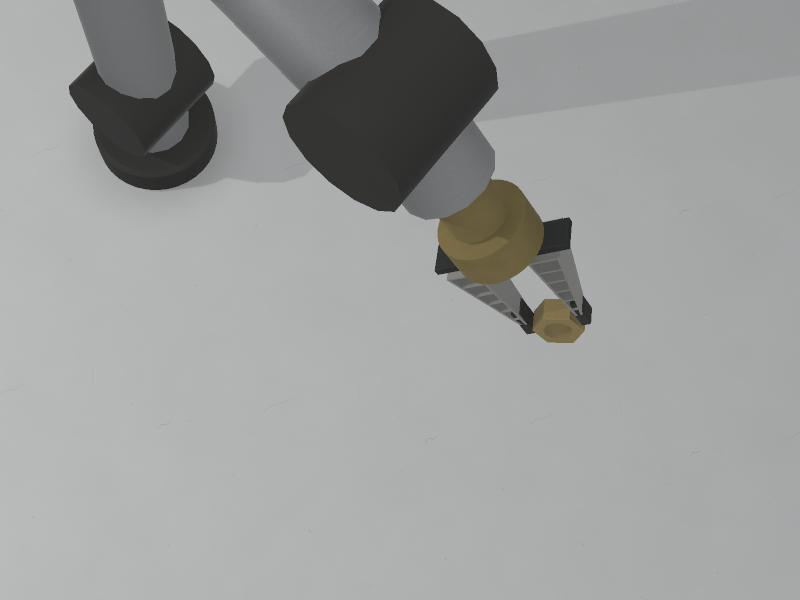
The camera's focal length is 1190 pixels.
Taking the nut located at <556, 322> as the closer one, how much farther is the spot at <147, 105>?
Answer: 16.2 cm
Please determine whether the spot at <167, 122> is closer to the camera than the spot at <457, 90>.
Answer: no
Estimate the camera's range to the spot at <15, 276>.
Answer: 108.0 cm
